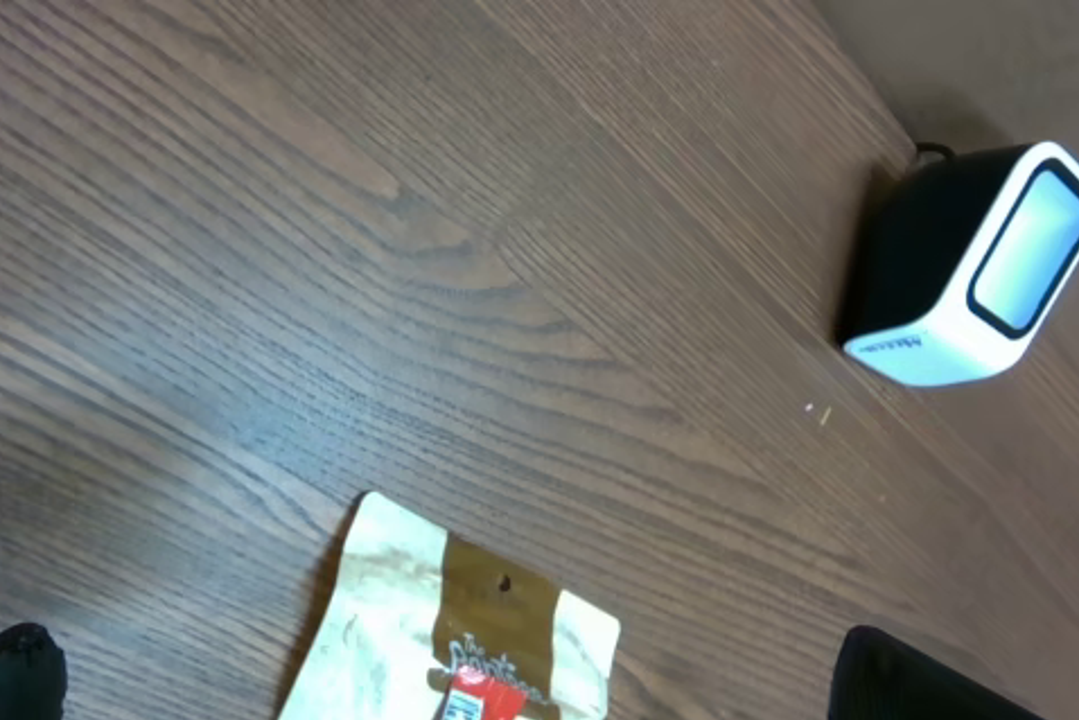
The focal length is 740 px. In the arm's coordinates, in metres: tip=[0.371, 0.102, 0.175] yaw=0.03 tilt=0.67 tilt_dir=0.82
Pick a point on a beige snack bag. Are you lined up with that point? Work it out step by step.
Beige snack bag: pixel (439, 608)
Spot straight below the gripper: (178, 499)
Gap right in the image ≈ 0.094 m
Gap up in the image ≈ -0.045 m
Image right, in the arm's axes = (cos(yaw), sin(yaw)) = (cos(0.03), sin(0.03)) = (1.000, 0.030)
Image up, in the arm's axes = (-sin(yaw), cos(yaw)) = (-0.030, 1.000)
Move = gap right × image right + gap up × image up = 0.094 × (1.000, 0.030) + (-0.045) × (-0.030, 1.000) = (0.095, -0.042) m
Goal = tip + move = (0.371, 0.102) + (0.095, -0.042) = (0.466, 0.060) m
Distance to move = √(0.095² + (-0.042)²) = 0.104 m
Lined up (within 0.02 m)? 0.104 ≥ 0.02, so no
